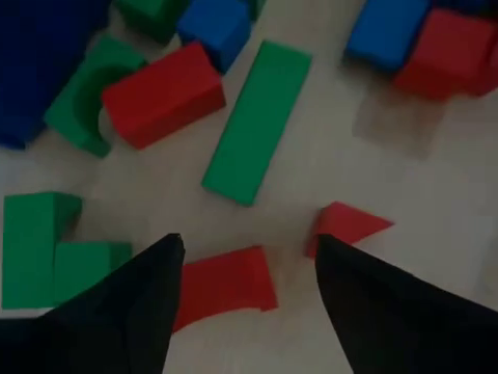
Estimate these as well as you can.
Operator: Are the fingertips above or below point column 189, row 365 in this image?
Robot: above
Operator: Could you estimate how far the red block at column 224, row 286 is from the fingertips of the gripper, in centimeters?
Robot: approx. 6.4 centimeters
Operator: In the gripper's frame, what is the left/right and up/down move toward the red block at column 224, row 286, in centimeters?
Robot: 0.9 centimeters to the left, 4.6 centimeters down
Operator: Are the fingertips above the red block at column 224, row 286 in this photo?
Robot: yes
